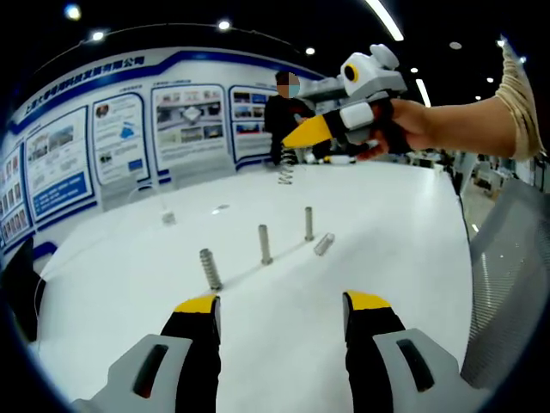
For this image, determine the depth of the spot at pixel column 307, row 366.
108mm.
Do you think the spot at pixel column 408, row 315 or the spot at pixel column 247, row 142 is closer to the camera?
The spot at pixel column 408, row 315.
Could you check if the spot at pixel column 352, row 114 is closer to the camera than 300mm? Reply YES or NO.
YES.
